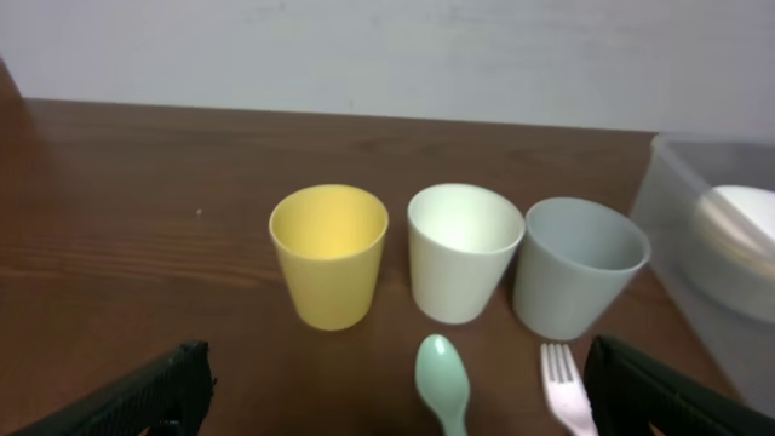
Is the yellow cup seen at (329, 218) positioned to the left or right of the gripper in this frame? Left
From the hand camera, give the teal spoon seen at (440, 369)'s vertical offset from the gripper centerline. Down: 12.7 cm
How far apart sideways are the gripper tips and the teal spoon seen at (440, 369), and in what direction? Right: 3.3 cm
